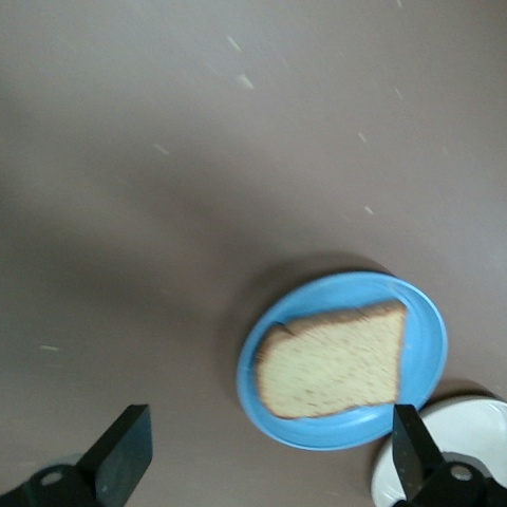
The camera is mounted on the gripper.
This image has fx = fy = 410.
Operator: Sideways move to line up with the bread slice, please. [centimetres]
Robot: To line the gripper up with the bread slice, it needs to move 3.6 cm right.
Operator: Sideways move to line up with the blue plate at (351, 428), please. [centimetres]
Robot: To line the gripper up with the blue plate, it needs to move 6.4 cm right.
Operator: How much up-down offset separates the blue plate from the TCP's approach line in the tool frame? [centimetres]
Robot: Looking through the wrist camera, the vertical separation between the gripper's forward line and the blue plate is 13.9 cm down.
